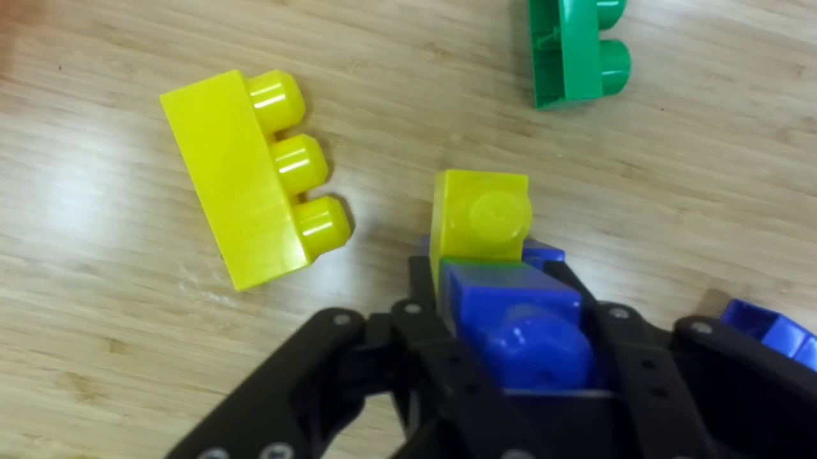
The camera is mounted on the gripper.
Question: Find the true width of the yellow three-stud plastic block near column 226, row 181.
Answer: ~6.0 centimetres

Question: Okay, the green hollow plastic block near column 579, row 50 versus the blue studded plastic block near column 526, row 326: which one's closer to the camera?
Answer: The blue studded plastic block

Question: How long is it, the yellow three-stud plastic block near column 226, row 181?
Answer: ~9.5 centimetres

